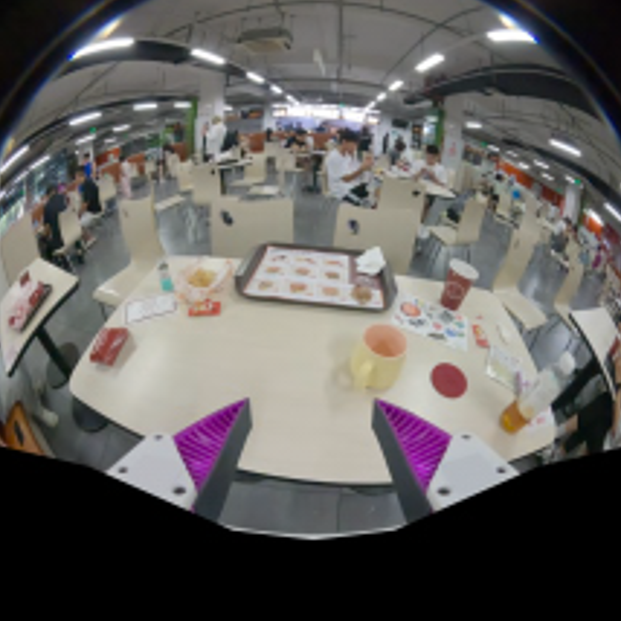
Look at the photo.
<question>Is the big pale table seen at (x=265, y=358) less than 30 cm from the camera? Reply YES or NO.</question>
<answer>NO</answer>
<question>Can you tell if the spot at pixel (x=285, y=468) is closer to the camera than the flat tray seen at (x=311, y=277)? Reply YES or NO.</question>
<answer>YES</answer>
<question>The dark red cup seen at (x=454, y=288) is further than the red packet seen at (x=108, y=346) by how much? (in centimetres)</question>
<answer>18.0 cm</answer>
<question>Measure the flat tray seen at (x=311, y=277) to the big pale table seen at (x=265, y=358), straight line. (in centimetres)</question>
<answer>30.3 cm</answer>
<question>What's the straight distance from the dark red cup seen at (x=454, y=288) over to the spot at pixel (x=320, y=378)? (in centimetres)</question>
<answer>43.6 cm</answer>
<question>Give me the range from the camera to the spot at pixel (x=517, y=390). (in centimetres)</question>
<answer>42.0 cm</answer>
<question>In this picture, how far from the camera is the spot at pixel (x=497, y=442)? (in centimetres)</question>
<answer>33.8 cm</answer>
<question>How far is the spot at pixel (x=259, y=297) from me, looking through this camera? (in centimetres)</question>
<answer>61.8 cm</answer>
